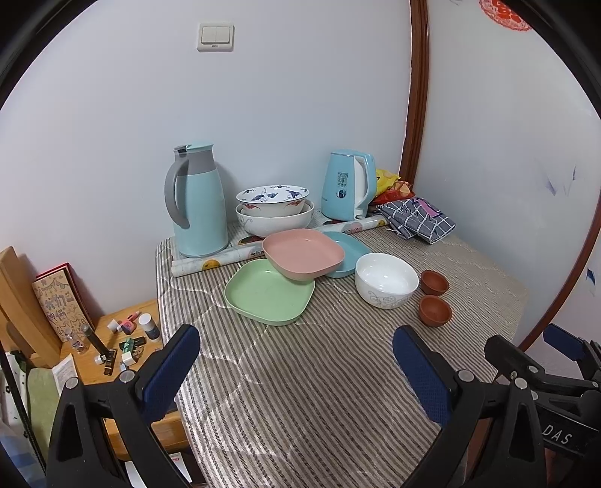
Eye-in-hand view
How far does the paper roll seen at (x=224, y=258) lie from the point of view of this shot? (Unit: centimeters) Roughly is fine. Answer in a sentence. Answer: It's 47 cm away.
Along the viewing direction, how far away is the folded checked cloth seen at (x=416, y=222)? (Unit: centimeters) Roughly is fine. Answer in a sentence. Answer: It's 61 cm away.
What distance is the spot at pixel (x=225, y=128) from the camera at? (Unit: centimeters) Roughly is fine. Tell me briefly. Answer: Maybe 49 cm.
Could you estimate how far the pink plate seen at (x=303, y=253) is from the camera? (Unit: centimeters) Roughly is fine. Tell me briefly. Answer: Somewhere near 47 cm.
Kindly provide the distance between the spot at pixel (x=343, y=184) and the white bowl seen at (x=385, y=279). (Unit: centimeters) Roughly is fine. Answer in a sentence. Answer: I'd say 31 cm.
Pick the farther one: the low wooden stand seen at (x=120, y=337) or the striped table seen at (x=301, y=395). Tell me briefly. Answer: The low wooden stand.
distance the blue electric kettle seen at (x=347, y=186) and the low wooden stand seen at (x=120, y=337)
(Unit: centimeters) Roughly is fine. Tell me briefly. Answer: About 76 cm apart.
